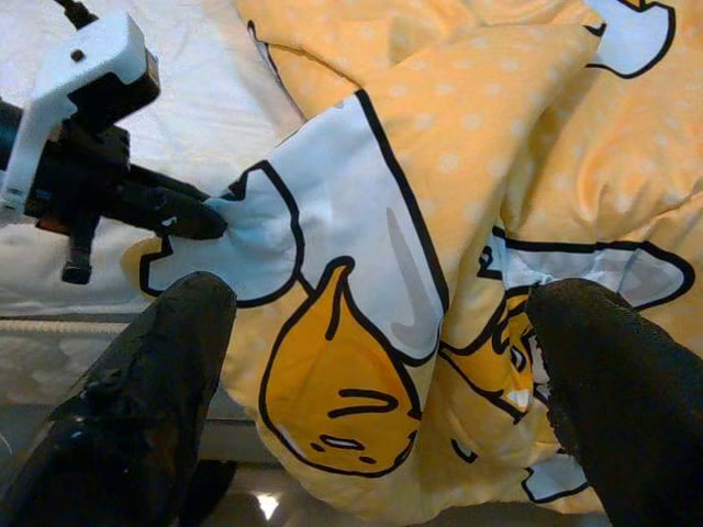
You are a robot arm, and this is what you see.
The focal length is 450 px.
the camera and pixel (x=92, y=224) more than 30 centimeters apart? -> no
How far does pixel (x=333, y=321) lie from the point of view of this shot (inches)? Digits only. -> 10.7
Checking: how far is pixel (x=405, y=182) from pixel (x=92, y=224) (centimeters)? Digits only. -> 16.5
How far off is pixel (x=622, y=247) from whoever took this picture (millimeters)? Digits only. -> 283
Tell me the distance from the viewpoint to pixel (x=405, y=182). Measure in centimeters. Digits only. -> 25.0
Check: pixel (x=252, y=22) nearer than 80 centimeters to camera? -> yes
